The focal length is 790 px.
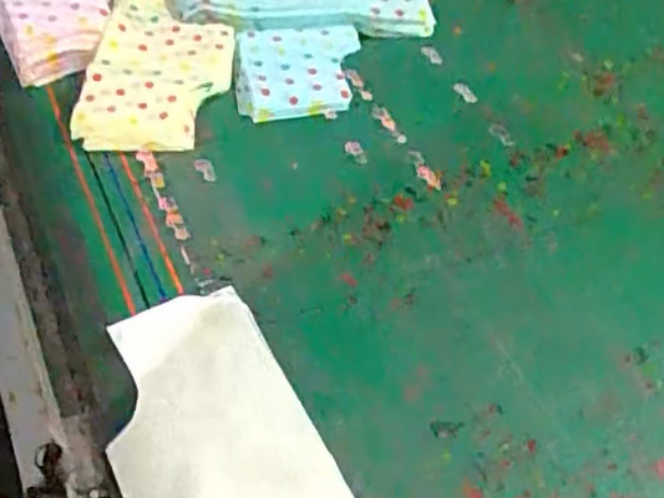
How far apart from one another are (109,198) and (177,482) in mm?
308

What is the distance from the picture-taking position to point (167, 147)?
0.820m

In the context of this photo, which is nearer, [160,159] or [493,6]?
[160,159]

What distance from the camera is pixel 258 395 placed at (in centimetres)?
62.4

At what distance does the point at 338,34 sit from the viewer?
0.945 m

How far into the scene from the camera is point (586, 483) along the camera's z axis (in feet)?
1.941

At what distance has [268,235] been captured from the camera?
2.482 feet

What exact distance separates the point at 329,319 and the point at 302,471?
15.8cm

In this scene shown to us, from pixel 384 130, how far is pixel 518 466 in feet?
1.338

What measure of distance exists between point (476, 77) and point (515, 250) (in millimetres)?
330

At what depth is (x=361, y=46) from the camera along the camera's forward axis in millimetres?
958

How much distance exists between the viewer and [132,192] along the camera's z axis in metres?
0.778

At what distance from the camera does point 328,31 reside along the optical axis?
948mm

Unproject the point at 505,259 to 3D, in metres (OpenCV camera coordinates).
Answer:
(0.160, 0.011, 0.743)

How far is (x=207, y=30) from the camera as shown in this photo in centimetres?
92.3

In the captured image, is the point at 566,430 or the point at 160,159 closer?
the point at 566,430

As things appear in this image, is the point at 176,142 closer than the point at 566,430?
No

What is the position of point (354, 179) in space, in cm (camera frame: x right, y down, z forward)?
(2.2, -6.8, 80.8)

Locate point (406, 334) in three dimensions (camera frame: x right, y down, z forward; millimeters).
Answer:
(65, 76, 691)

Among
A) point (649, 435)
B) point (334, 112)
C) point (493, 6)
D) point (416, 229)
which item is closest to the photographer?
point (649, 435)

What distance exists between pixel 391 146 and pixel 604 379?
32.7 cm

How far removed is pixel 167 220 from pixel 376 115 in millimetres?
264

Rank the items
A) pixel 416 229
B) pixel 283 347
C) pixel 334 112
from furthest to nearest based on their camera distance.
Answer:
pixel 334 112 > pixel 416 229 > pixel 283 347
